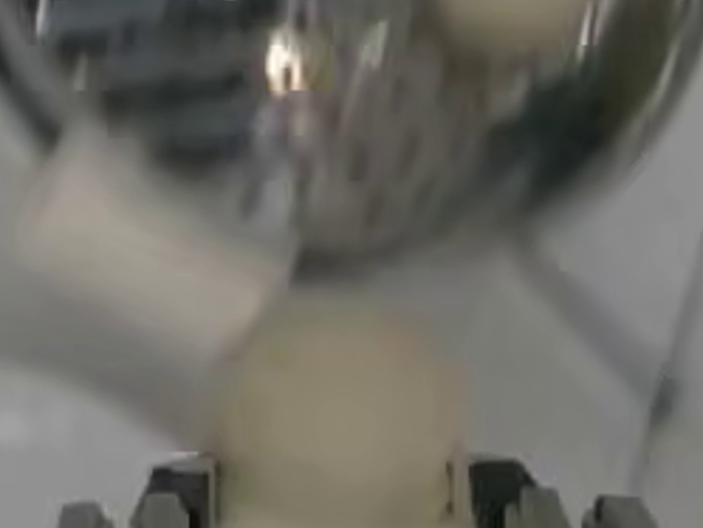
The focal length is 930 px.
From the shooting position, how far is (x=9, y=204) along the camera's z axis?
1.521ft

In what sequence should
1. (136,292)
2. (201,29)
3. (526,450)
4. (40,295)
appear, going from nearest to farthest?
(136,292)
(201,29)
(40,295)
(526,450)

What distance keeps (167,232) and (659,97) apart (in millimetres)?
189

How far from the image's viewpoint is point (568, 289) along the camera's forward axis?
1.924 feet

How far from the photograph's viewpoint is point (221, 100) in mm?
365

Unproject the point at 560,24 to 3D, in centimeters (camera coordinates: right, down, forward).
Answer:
(8.5, -9.9, 38.9)

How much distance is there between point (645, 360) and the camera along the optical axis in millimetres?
603

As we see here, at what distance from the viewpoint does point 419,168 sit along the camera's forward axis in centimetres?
39.6

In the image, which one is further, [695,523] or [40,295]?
[695,523]

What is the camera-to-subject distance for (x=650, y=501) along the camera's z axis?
0.591 m

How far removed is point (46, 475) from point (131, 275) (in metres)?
0.206

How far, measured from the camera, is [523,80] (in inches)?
15.85

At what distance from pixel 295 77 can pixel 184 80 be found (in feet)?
0.150

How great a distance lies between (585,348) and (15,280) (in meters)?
0.342

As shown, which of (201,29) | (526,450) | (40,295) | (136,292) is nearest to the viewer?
(136,292)

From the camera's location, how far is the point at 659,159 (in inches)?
24.53

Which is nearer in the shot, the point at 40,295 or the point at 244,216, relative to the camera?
the point at 244,216

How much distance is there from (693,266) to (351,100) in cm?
33.3

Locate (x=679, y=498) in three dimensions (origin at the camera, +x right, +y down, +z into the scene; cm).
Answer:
(20.1, 14.5, 58.6)

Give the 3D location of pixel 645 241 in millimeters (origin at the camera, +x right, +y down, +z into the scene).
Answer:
(188, -14, 611)

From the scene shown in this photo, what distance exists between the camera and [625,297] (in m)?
0.601

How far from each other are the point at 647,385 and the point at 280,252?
0.365 m
